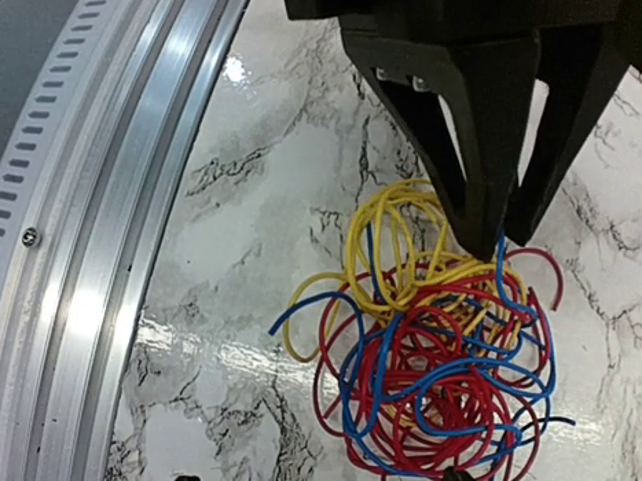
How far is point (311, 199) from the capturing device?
21.0 centimetres

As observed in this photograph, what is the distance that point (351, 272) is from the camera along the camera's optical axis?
185 mm

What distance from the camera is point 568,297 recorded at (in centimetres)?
18.7

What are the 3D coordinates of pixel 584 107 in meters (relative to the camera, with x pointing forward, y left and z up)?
(0.107, -0.068, 0.035)

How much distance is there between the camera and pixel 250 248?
0.677 feet

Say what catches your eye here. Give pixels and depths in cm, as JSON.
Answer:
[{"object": "silver rail", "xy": [69, 278], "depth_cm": 21.3}]

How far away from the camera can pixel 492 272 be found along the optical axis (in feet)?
0.568

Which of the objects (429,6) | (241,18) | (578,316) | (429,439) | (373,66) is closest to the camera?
(429,6)

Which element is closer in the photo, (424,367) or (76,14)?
(424,367)

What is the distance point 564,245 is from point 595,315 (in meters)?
0.035

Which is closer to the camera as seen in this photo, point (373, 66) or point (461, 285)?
point (373, 66)

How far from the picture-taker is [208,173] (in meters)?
0.219

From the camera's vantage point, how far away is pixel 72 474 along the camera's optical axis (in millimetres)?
186

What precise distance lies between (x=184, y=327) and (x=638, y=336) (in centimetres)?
20.5

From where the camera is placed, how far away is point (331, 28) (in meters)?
0.237

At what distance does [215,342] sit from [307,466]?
6.5 centimetres

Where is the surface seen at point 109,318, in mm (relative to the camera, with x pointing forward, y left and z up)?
(206, 100, -36)

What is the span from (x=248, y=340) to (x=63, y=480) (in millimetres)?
120
